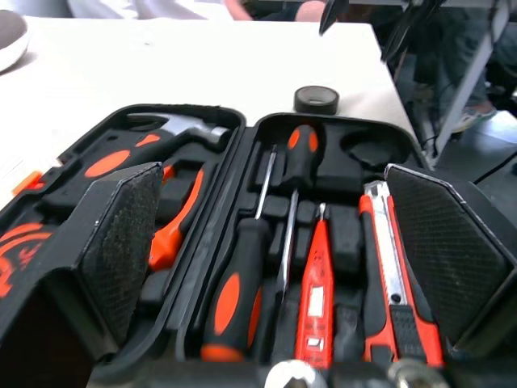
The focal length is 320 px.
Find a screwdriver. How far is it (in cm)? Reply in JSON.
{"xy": [315, 339], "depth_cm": 15.6}
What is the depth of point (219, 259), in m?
0.184
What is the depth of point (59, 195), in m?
0.227
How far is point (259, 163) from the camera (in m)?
0.265
